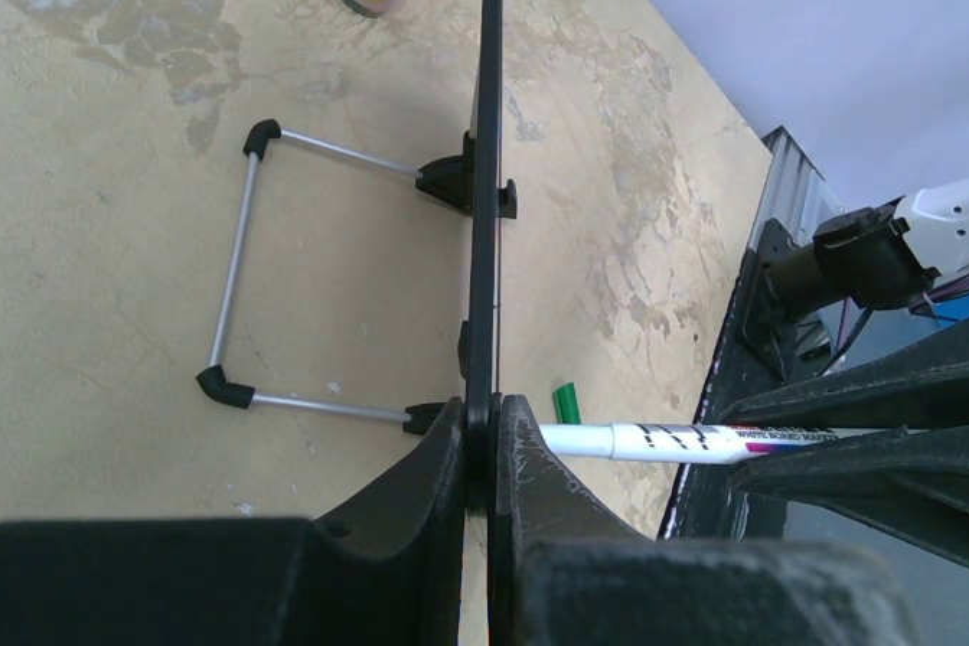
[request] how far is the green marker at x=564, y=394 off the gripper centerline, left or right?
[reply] Right by 0.03 m.
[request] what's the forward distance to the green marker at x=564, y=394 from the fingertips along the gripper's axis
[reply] About 0.15 m.
